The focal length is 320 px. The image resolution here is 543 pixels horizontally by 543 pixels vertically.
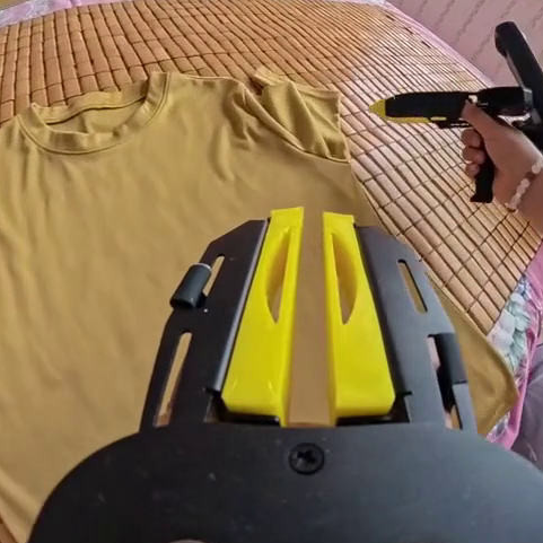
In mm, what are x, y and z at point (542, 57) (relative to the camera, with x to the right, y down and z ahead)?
(1161, -885, 823)

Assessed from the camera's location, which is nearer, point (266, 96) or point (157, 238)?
point (157, 238)

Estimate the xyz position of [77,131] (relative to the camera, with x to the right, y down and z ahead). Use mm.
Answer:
(-241, -154, 324)

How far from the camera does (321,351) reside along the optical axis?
0.905ft

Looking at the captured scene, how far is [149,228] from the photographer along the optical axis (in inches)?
11.54

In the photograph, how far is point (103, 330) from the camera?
246 millimetres

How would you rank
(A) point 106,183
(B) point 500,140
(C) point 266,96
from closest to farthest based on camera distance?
1. (B) point 500,140
2. (A) point 106,183
3. (C) point 266,96

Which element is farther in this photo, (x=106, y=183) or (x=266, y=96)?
(x=266, y=96)

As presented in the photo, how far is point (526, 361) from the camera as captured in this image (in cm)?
32.8

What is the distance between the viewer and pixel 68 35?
0.39 m

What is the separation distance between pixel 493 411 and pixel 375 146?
385 mm

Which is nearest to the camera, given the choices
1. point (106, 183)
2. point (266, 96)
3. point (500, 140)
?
point (500, 140)

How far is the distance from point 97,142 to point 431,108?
37.3cm

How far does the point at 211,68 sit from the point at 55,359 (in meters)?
0.44

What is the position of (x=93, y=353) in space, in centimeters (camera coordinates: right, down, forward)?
(-14.3, 7.0, 23.6)

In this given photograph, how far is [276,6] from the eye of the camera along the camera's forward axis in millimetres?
584

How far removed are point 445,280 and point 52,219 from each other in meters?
0.43

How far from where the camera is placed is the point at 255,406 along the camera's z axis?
6.8cm

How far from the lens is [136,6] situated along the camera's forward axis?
0.47 meters

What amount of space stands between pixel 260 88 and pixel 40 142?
31.4cm

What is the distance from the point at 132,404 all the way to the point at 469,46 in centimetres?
177.5

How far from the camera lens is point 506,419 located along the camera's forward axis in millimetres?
312

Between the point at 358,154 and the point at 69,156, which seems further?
the point at 358,154
